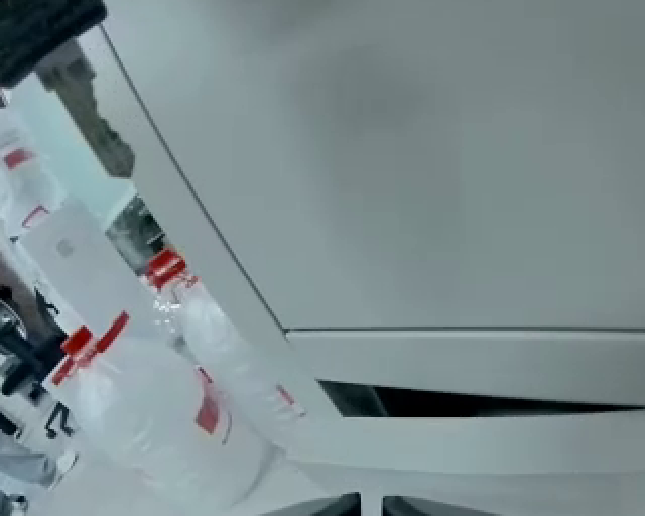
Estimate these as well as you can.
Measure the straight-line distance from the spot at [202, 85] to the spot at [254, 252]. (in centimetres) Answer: Looks like 5.6 centimetres.
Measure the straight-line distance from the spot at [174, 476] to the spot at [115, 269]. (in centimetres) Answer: Looks like 93.8 centimetres.
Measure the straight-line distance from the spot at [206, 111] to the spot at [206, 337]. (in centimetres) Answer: Looks like 51.6 centimetres.
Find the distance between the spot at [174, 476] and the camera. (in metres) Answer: Maybe 0.542 metres.
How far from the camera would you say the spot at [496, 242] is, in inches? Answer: Roughly 2.6 inches from the viewpoint.
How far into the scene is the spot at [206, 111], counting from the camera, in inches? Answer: Depth: 3.5 inches.
